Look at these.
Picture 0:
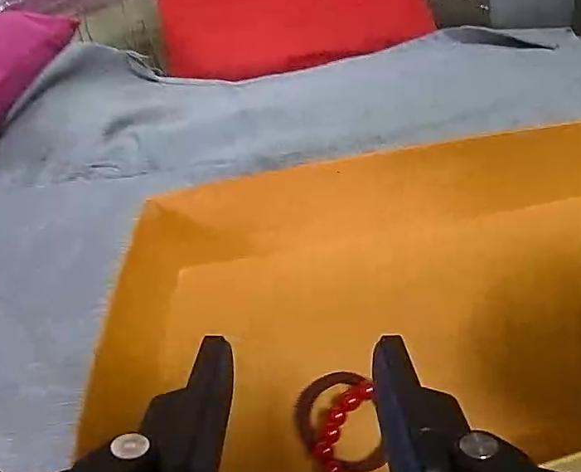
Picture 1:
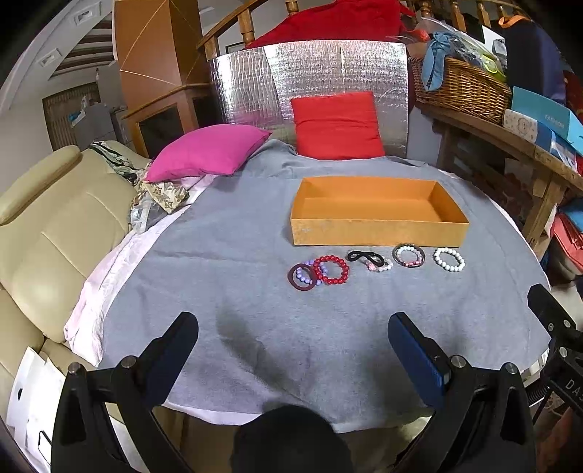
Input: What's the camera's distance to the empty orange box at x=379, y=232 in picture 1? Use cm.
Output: Approximately 38.8 cm.
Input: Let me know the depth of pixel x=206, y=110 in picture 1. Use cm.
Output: It's roughly 96.2 cm from the lens.
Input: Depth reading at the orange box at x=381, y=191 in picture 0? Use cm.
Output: I'd estimate 30.2 cm.
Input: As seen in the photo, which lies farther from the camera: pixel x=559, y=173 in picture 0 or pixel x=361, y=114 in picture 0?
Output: Probably pixel x=361, y=114 in picture 0.
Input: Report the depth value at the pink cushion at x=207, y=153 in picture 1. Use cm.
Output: Approximately 60.8 cm.
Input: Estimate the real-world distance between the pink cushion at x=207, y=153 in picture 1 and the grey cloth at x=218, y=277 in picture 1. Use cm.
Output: About 41.9 cm.
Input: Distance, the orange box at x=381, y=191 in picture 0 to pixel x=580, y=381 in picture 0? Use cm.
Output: Around 15.9 cm.
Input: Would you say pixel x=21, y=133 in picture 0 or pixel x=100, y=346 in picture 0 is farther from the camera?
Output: Looks like pixel x=21, y=133 in picture 0.
